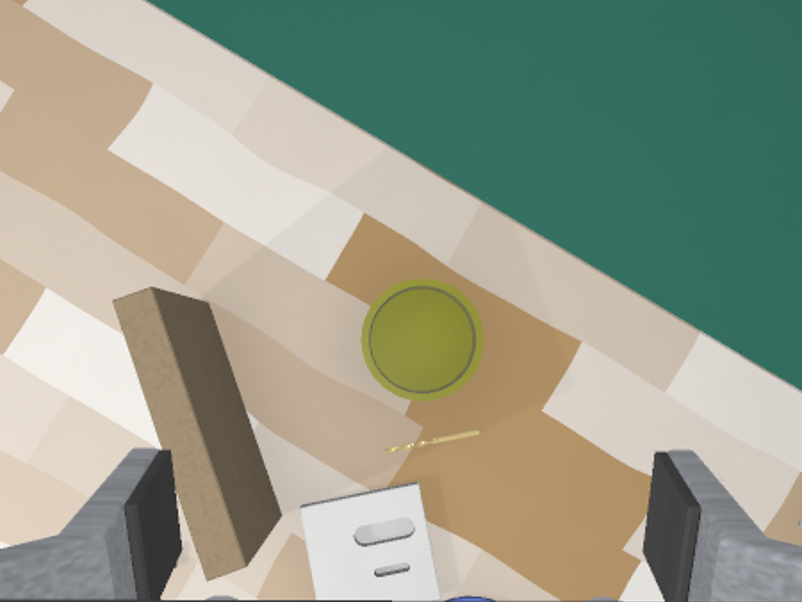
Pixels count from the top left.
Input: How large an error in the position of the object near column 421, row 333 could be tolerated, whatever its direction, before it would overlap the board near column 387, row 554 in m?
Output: 0.052 m
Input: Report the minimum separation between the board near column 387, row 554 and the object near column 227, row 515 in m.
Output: 0.013 m
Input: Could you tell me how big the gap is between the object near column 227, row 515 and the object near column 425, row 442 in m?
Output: 0.073 m
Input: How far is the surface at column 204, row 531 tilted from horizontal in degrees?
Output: 0 degrees
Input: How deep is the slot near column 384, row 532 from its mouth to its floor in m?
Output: 0.008 m
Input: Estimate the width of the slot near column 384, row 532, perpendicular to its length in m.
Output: 0.013 m
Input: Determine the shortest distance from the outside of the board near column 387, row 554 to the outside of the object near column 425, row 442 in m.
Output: 0.021 m
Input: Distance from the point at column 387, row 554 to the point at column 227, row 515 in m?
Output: 0.136 m
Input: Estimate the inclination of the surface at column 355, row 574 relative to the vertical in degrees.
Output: 90 degrees
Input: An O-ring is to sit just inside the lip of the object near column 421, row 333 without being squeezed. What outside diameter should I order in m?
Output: 0.065 m
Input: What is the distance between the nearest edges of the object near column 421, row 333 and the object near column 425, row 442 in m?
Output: 0.025 m
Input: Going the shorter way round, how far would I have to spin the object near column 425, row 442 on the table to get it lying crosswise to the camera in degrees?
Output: 11 degrees
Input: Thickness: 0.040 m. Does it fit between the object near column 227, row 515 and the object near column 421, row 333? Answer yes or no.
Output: yes
